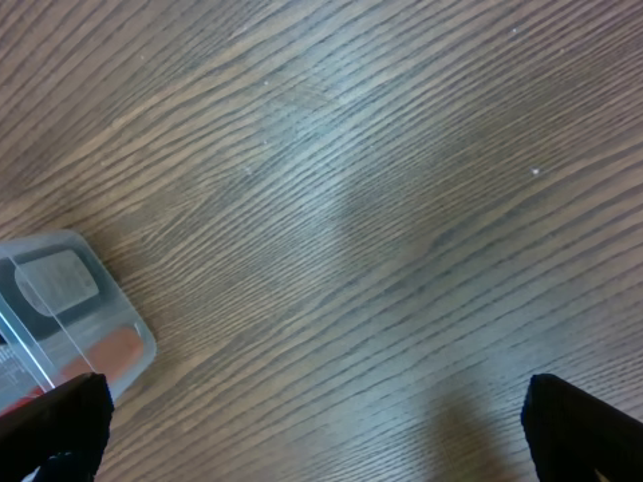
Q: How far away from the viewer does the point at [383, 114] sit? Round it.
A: approx. 10 in
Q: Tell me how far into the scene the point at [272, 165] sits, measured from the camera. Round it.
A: approx. 11 in
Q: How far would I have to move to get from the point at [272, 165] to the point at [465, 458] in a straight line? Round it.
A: approx. 9 in
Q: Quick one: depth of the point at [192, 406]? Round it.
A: approx. 13 in
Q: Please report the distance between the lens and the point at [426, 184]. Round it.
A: approx. 10 in
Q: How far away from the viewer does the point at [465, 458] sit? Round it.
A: approx. 12 in
